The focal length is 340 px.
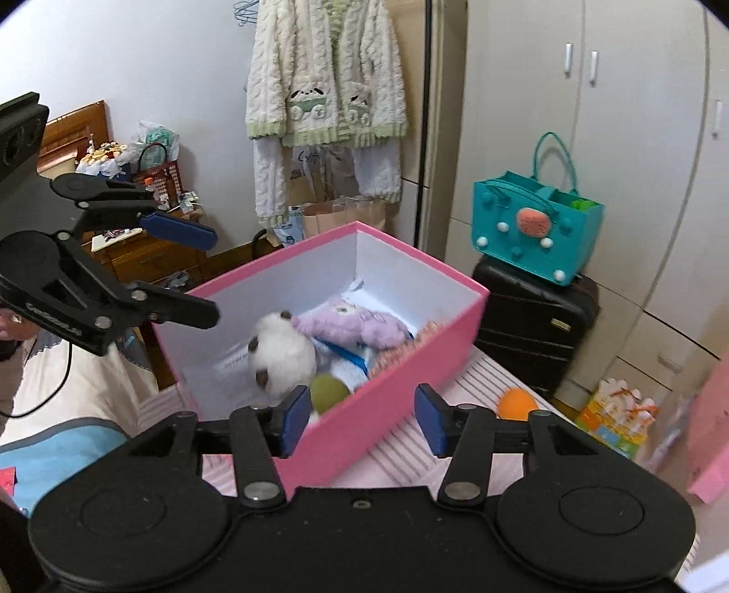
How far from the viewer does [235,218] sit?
5.345ft

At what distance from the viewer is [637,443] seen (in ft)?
2.469

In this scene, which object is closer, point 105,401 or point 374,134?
point 105,401

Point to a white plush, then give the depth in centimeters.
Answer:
(280,356), 32.8 centimeters

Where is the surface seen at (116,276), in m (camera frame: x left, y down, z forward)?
(0.930, -0.155, 1.048)

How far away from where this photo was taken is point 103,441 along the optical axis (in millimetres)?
542

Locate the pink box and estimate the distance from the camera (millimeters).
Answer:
(424, 265), 387 millimeters

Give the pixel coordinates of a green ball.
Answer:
[328,392]

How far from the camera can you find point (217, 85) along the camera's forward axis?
117.2 cm

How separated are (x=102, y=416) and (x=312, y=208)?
1.082 metres

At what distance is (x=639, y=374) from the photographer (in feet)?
2.646

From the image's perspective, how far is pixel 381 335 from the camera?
35.6 cm

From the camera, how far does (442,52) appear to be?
2.903ft

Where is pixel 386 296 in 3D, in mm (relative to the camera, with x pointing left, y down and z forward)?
(-34, -29, 464)

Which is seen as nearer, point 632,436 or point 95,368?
point 95,368

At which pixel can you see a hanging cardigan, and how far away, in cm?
(324, 91), 89.2 cm

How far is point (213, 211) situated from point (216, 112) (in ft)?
1.650

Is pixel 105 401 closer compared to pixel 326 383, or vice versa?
pixel 326 383

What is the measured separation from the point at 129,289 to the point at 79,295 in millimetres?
29

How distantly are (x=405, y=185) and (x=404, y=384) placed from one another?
1.197 metres

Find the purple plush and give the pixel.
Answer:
(360,324)

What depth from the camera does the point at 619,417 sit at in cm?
78.9

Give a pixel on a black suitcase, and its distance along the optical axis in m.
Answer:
[533, 315], 0.792 m
